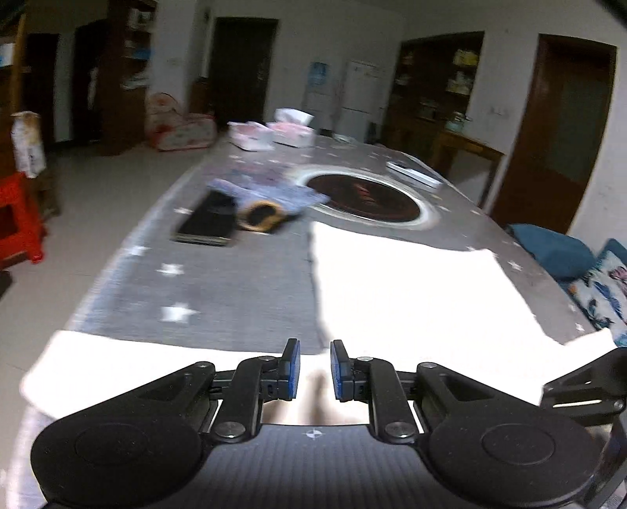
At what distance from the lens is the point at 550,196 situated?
166.1cm

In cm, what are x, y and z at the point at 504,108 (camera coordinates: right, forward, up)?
(173.9, 192.7, 153.8)

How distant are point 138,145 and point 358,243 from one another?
4.000m

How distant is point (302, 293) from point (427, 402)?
8.15 inches

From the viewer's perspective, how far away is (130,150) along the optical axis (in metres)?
2.874

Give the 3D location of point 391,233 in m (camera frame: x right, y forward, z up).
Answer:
(0.115, 0.424, 0.062)

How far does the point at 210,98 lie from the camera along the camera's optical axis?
3707mm

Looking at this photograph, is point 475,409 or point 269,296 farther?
point 269,296

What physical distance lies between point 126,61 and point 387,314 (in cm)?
399.5

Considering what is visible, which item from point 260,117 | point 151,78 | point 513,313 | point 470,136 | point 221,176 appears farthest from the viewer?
point 260,117

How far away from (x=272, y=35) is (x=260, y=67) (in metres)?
0.611

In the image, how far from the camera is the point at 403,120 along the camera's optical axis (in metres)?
2.397

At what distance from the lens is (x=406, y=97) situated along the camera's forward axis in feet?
12.495

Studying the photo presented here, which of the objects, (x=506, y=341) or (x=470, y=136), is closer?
(x=506, y=341)

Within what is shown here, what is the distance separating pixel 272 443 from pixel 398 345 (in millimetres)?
196

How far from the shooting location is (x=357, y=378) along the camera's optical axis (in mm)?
98

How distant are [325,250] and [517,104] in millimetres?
2704

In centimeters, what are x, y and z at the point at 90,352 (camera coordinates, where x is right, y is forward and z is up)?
(-17.8, 17.3, -6.1)

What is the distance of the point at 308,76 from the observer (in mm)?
3899

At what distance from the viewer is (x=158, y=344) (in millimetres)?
197

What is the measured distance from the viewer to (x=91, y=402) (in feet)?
0.459

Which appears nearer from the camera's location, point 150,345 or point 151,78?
point 150,345

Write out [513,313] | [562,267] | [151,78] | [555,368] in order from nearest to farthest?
[555,368] → [513,313] → [562,267] → [151,78]
